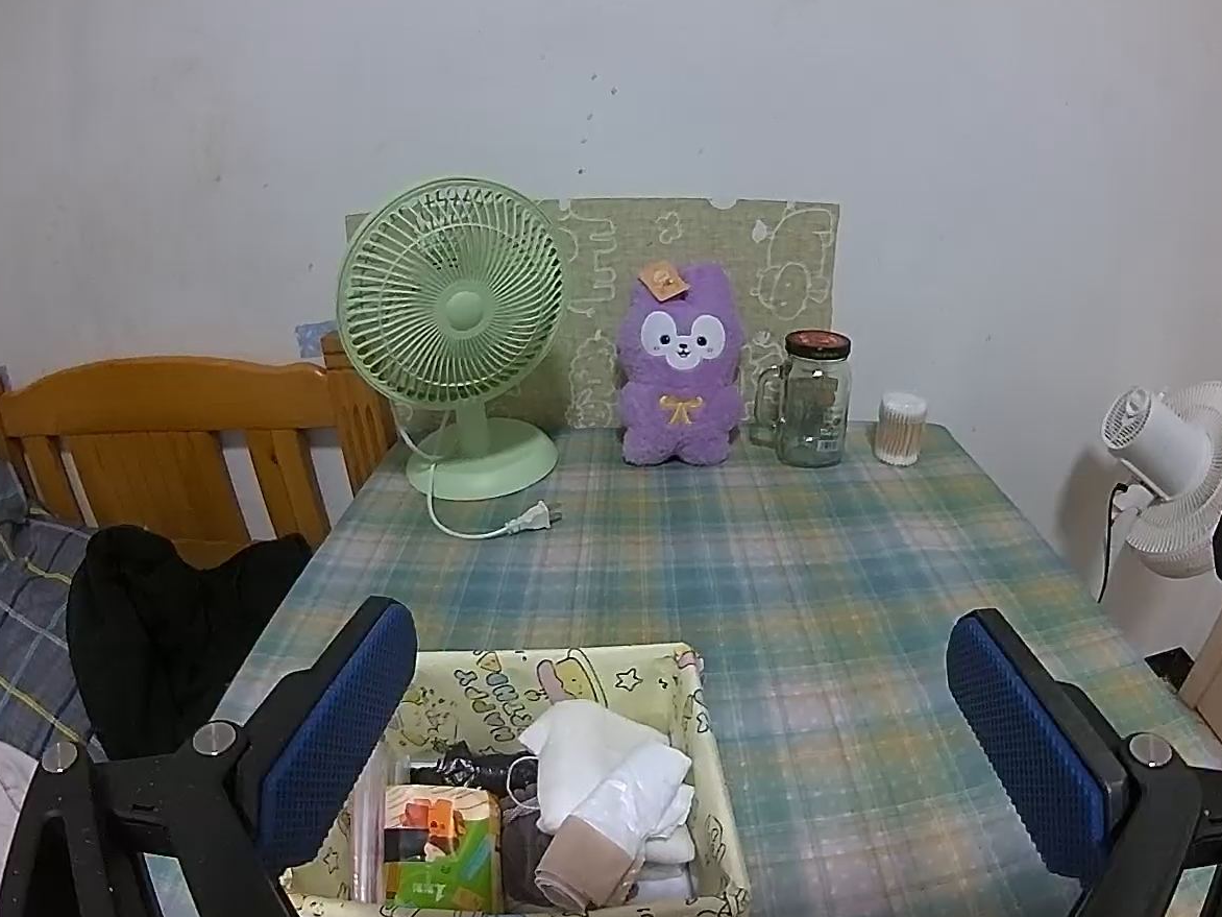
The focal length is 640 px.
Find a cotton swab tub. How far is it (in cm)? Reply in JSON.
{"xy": [901, 429], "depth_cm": 69.8}
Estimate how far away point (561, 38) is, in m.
0.620
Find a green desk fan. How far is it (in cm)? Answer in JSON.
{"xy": [453, 327], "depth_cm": 52.5}
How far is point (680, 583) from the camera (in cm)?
52.1
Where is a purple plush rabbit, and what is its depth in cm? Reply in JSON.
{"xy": [679, 375], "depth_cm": 68.3}
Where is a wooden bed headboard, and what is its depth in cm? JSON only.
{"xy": [181, 431], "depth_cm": 73.2}
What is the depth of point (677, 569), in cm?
54.0
